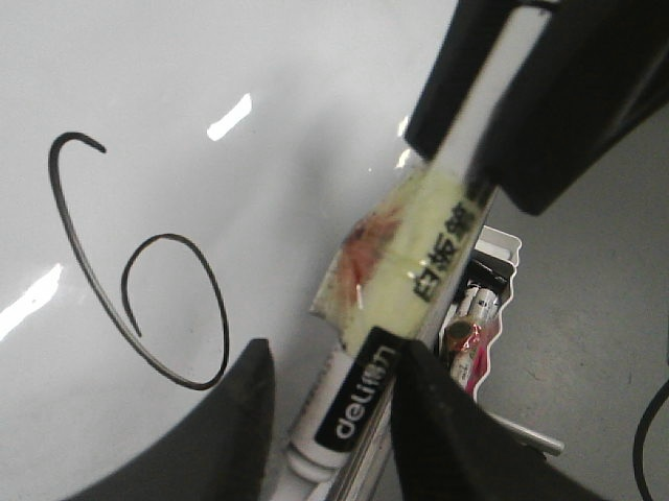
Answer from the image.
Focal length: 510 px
From the camera's viewpoint, the farther of pixel x=87, y=310 and the marker at x=417, y=271 is pixel x=87, y=310.
The marker at x=417, y=271 and pixel x=87, y=310 are 10.0 cm apart.
The distance between the lens and pixel x=327, y=28 is 23.8 cm.
